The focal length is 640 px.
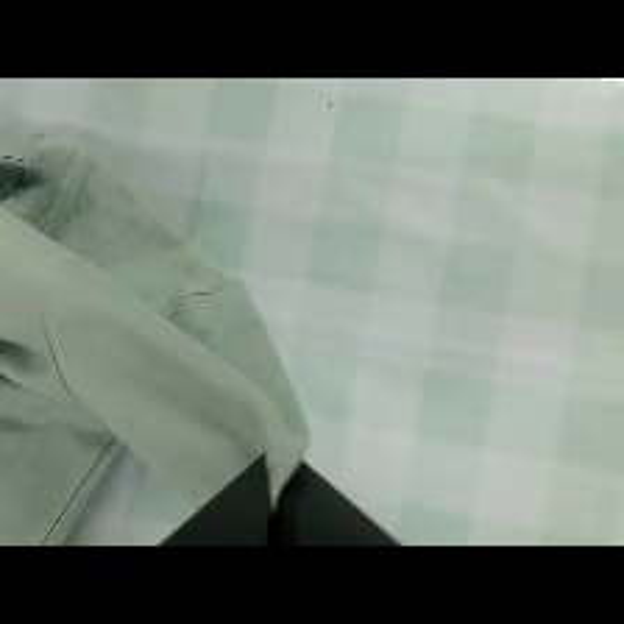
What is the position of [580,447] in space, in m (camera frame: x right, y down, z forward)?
(0.174, 0.056, 0.360)

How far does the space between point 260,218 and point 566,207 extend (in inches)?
7.05

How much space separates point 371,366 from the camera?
1.227ft

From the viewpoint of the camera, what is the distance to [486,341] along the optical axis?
0.37 meters

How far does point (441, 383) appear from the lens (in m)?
0.37

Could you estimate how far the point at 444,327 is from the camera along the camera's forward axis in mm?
372

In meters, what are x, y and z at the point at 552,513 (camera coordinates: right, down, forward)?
(0.158, 0.094, 0.359)

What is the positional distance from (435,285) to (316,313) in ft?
0.24

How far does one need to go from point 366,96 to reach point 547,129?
0.11 metres

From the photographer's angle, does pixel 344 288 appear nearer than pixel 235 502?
No

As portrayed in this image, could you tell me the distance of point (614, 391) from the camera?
1.184 ft

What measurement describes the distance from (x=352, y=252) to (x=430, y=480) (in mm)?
141

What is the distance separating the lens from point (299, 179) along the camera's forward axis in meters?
0.39

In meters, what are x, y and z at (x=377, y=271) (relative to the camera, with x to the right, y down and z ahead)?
(0.063, -0.045, 0.378)

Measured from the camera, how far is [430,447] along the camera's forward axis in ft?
1.21

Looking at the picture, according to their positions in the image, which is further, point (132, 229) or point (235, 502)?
point (132, 229)

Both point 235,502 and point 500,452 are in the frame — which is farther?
point 500,452

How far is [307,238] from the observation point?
384 mm

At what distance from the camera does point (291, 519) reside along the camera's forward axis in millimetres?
165

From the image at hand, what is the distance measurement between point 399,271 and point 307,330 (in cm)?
6.4

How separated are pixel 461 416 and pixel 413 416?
27 millimetres
